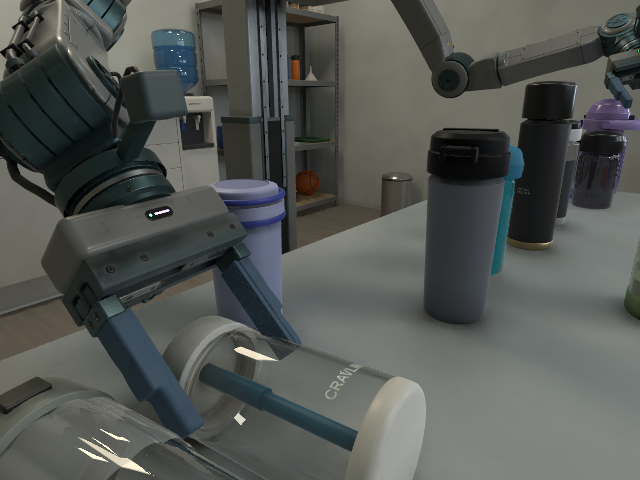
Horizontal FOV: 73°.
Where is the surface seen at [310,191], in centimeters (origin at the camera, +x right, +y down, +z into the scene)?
(-8.6, -43.9, 390.9)

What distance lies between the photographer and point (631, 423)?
29.2 cm

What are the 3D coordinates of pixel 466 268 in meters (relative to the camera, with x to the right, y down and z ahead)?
(0.134, 0.026, 0.397)

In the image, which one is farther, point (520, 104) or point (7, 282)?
point (520, 104)

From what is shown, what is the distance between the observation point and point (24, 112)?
259 millimetres

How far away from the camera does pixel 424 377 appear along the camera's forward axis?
342 millimetres

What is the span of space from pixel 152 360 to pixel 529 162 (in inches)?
21.52

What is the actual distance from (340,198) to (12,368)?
3.871 metres

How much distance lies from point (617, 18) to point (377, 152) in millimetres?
2892

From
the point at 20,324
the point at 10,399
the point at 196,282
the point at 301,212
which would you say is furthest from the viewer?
the point at 301,212

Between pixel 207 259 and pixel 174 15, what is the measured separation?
320.1 centimetres

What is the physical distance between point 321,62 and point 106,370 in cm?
396.8

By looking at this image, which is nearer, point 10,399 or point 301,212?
point 10,399

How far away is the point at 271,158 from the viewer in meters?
1.120

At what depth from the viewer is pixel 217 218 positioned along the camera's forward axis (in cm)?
29.7

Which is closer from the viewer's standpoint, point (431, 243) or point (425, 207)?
point (431, 243)

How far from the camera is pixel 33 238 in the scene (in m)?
2.037

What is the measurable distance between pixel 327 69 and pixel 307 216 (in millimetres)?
1364

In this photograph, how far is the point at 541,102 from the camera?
1.844 ft

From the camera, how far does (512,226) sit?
2.065 ft

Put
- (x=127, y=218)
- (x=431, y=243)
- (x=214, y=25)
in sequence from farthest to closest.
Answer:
1. (x=214, y=25)
2. (x=431, y=243)
3. (x=127, y=218)

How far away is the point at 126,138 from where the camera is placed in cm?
24.8

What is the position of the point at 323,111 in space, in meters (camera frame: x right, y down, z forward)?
(0.033, -1.203, 4.047)
